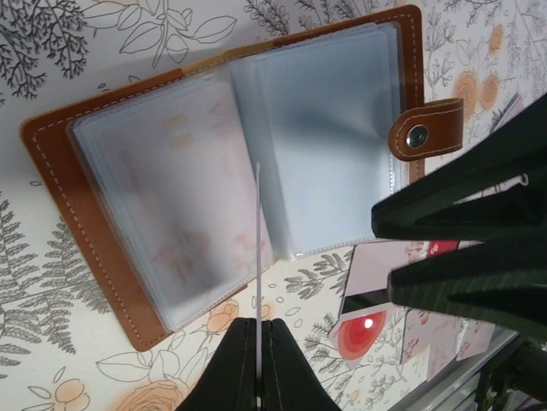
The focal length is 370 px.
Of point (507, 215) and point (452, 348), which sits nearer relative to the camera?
point (507, 215)

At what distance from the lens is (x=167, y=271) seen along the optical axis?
147mm

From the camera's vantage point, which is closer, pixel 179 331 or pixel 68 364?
pixel 68 364

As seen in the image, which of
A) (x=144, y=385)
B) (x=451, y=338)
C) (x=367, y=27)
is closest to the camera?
(x=367, y=27)

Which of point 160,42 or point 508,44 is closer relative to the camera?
point 160,42

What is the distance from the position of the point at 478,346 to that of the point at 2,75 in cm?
50.5

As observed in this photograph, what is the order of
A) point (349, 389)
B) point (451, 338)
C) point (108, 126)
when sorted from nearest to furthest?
point (108, 126) < point (349, 389) < point (451, 338)

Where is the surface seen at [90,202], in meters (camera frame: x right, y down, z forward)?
(-0.062, -0.001, 0.122)

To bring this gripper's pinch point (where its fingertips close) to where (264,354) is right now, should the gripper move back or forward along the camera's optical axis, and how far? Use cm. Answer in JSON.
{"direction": "back", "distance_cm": 2.2}

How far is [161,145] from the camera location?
5.20 inches

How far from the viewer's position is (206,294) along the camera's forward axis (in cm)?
16.2

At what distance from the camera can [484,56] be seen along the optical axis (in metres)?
0.284

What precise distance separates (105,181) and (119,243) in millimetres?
24

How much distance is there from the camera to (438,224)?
131mm

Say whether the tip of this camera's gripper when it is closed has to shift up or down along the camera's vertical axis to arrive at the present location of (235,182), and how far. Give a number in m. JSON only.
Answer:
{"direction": "up", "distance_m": 0.044}

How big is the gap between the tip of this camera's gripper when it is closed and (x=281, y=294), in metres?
0.112

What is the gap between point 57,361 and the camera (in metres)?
0.136

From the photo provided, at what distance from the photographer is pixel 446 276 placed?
0.341 feet

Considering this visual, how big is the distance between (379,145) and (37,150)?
0.432 feet

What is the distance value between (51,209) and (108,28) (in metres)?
0.064

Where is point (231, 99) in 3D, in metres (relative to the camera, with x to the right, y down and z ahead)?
(-0.017, -0.042, 0.146)

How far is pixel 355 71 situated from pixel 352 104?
0.013m

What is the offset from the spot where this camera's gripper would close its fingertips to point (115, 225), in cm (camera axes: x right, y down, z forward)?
(-5.3, -2.7, 3.4)

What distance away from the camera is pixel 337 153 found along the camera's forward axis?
0.164 m

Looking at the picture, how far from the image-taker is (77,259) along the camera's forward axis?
13.2 centimetres

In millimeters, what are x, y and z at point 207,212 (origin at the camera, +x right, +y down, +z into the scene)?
(-27, 3, 150)

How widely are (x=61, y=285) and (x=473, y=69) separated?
0.298 metres
